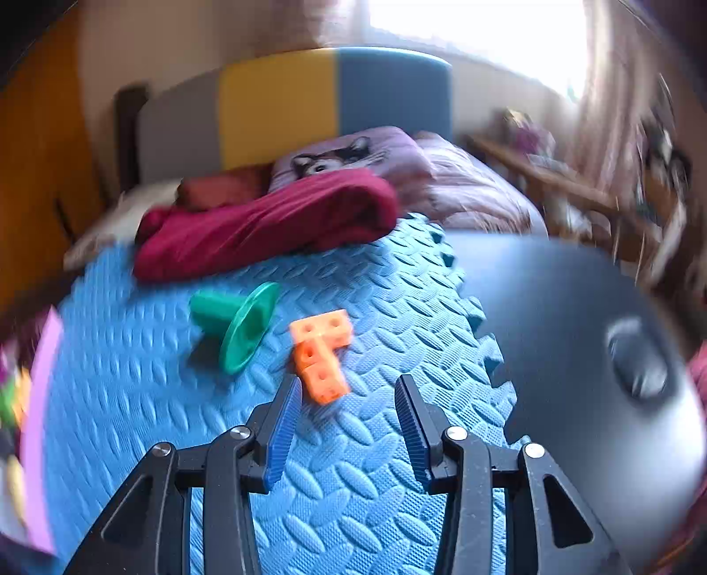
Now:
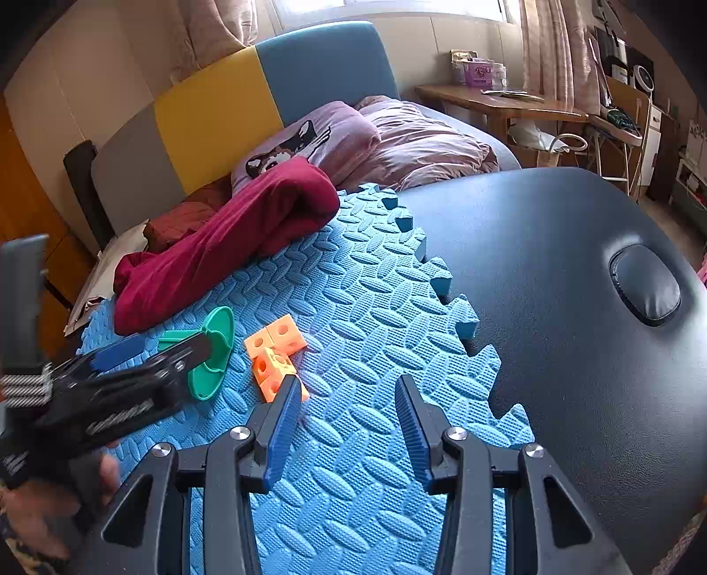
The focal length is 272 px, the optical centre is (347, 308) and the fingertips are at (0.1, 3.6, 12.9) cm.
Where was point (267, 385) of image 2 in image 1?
[312, 372]
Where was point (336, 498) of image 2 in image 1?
[357, 495]
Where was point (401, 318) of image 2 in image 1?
[439, 341]
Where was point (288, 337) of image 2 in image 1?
[338, 332]
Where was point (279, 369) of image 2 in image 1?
[326, 360]
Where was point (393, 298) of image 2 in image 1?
[433, 322]
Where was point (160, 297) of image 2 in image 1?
[193, 256]
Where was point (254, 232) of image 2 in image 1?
[316, 224]
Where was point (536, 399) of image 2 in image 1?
[540, 435]
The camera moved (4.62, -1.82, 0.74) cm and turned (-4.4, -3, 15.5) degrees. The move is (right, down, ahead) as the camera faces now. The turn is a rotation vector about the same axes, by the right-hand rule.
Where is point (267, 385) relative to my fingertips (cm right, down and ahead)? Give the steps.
Match in image 1: (312, 372)
Lens distortion: small
With the camera's turn undone = (312, 372) rotated by (4.4, 3, -15.5) degrees = (342, 355)
Disparity in x = 342 − 267 = 75 px
Pixels from centre = 342 − 347 = -5 px
Depth = (focal length × move right − pixels from centre × move ahead) ÷ disparity = (272 × 4.62 − (-5) × 0.74) ÷ 75 = (1256.64 − (-3.7)) ÷ 75 = 1260.34 ÷ 75 = 16.8 cm
Right of the camera ≈ -5.2 cm
Down from the camera ≈ 5.0 cm
Offset = (right, down, depth) − fingertips = (-5.2, 5.0, 16.8) − (0.1, 3.6, 12.9) = (-5.3, 1.4, 3.9) cm
Is that point where the fingertips would close? no
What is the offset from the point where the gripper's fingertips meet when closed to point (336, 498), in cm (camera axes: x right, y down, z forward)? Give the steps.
Match in image 1: (357, 495)
Lens distortion: too large to triangulate
Depth by eye ≈ 12.9 cm
Right of the camera ≈ -0.7 cm
Down from the camera ≈ 10.9 cm
Offset = (right, down, depth) − fingertips = (-0.7, 10.9, 12.9) − (0.1, 3.6, 12.9) = (-0.8, 7.3, 0.0) cm
Is that point where the fingertips would close? no
